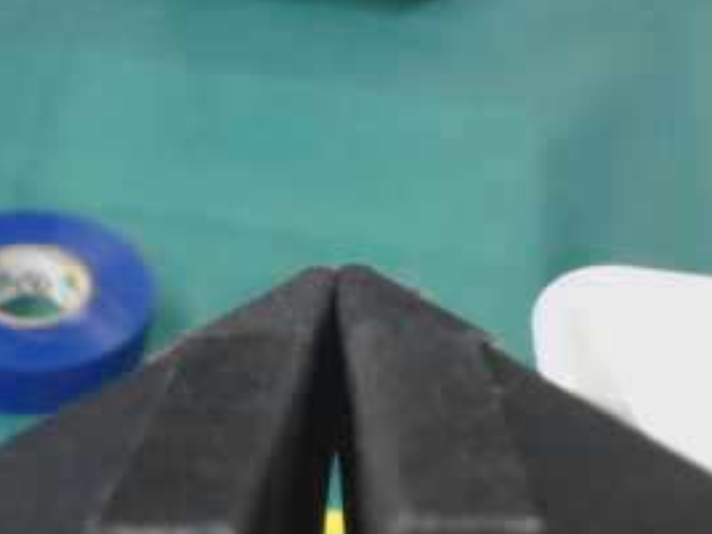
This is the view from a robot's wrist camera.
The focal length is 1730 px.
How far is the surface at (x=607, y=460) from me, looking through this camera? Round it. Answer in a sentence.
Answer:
The surface at (x=607, y=460) appears at a camera distance of 8 centimetres.
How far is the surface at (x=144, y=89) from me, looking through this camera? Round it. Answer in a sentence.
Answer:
The surface at (x=144, y=89) appears at a camera distance of 65 centimetres.
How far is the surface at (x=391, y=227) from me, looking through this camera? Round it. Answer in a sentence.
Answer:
The surface at (x=391, y=227) appears at a camera distance of 61 centimetres.
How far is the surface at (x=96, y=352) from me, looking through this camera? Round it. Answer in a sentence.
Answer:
The surface at (x=96, y=352) appears at a camera distance of 50 centimetres.
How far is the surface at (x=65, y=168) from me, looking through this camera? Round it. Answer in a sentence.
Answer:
The surface at (x=65, y=168) appears at a camera distance of 60 centimetres.
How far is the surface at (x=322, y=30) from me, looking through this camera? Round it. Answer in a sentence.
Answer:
The surface at (x=322, y=30) appears at a camera distance of 71 centimetres.
